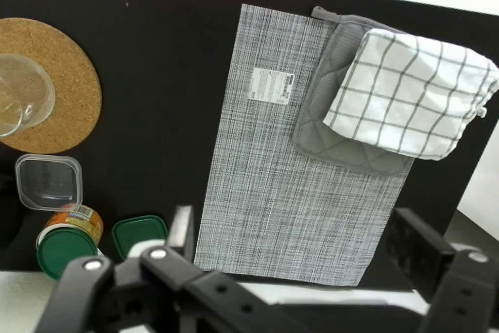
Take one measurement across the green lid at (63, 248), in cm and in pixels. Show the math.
True size ≈ 8.8 cm
Opposite edges: (39, 264), (86, 234)
Size in the image = √((86 - 39)² + (264 - 234)²) = 56 px
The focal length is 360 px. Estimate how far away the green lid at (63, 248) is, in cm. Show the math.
Distance from the camera = focal length × true size / size in the image = 360 × 8.8 / 56 = 56.6 cm
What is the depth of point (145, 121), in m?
0.532
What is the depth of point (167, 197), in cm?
59.1
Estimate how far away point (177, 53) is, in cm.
49.4
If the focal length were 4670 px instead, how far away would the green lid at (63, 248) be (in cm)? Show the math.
Distance from the camera = focal length × true size / size in the image = 4670 × 8.8 / 56 = 733.9 cm
